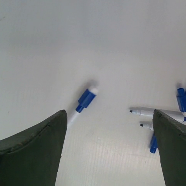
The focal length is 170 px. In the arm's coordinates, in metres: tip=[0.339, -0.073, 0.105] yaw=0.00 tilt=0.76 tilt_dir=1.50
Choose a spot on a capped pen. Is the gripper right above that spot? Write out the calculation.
Capped pen: pixel (82, 103)
Spot straight below the gripper: (106, 98)
Gap right in the picture ≈ -0.034 m
Gap up in the picture ≈ -0.008 m
Picture right, in the arm's axes = (cos(yaw), sin(yaw)) = (cos(0.00), sin(0.00)) = (1.000, 0.000)
Picture up, in the arm's axes = (-sin(yaw), cos(yaw)) = (0.000, 1.000)
Move = gap right × picture right + gap up × picture up = -0.034 × (1.000, 0.000) + (-0.008) × (0.000, 1.000) = (-0.034, -0.008) m
Target = tip + move = (0.339, -0.073) + (-0.034, -0.008) = (0.305, -0.081) m
Length of the move = √((-0.034)² + (-0.008)²) = 0.035 m
Lined up (within 0.02 m)? 0.035 ≥ 0.02, so no
